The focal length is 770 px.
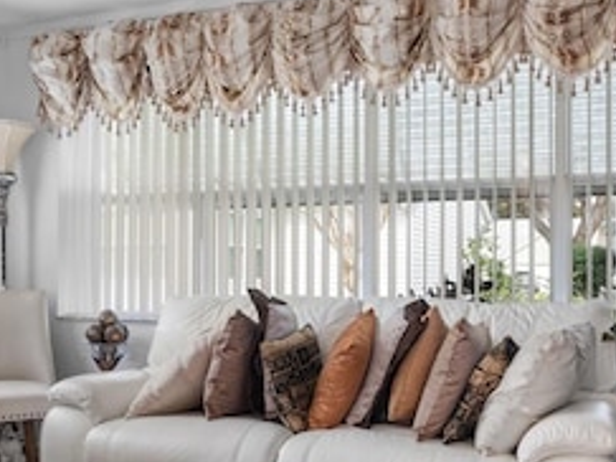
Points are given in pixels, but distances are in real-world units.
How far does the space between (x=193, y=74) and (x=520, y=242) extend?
5.98ft

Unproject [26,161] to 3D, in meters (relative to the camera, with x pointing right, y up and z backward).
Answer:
(-1.60, 0.39, -4.55)

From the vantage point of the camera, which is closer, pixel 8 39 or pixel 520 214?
pixel 520 214

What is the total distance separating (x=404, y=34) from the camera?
138 inches

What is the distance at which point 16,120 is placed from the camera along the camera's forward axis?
4207 mm

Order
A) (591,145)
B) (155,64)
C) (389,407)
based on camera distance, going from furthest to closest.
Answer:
1. (155,64)
2. (591,145)
3. (389,407)

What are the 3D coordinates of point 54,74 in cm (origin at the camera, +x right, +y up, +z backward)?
(-135, 83, -428)

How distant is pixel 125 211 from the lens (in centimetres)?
430

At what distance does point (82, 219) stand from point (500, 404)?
2812mm

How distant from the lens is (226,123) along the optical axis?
404 centimetres

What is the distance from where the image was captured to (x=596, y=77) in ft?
10.7

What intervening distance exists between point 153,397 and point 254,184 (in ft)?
4.47

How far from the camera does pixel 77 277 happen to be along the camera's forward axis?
174 inches

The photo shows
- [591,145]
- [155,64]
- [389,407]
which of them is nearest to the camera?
[389,407]

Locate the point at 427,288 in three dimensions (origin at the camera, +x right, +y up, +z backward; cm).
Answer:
(56, -27, -358)

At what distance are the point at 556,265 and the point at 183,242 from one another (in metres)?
1.92

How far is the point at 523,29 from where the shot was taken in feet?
10.9

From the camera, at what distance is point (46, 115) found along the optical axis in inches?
172

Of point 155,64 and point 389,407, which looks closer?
point 389,407

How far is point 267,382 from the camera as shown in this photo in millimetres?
2830

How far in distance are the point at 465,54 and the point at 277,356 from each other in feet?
5.13

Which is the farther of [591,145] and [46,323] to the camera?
[46,323]

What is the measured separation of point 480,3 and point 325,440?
1967 mm
